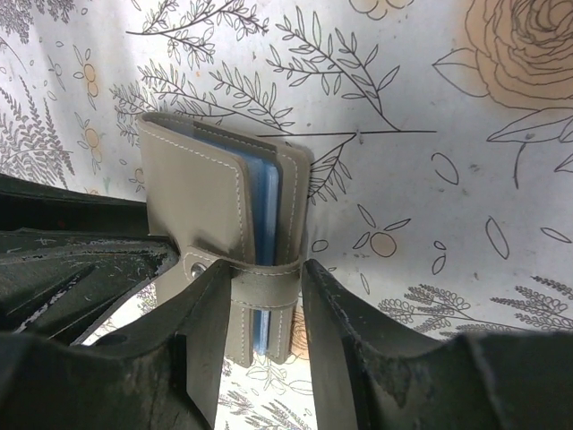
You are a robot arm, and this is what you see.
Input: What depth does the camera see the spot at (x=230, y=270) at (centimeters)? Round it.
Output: 15 cm
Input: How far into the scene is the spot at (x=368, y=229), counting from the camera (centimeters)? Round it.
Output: 14 cm
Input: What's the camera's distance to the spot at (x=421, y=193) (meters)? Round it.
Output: 0.12 m
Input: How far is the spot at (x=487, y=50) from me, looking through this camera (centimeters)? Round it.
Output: 10 cm
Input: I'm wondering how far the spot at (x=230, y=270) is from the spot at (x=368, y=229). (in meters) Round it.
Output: 0.05 m
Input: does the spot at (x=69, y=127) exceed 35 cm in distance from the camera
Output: no
